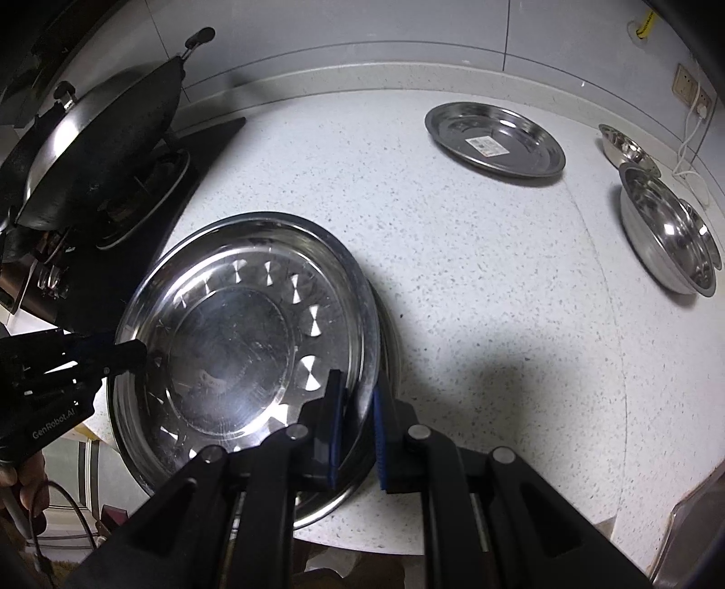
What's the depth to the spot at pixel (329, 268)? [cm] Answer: 15.3
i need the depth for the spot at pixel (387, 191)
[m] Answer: 0.235
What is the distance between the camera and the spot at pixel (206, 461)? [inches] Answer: 2.4
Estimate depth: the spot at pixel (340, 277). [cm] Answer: 14.8
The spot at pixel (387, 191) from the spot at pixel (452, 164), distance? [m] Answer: 0.082
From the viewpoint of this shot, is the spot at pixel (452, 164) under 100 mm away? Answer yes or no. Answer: No.
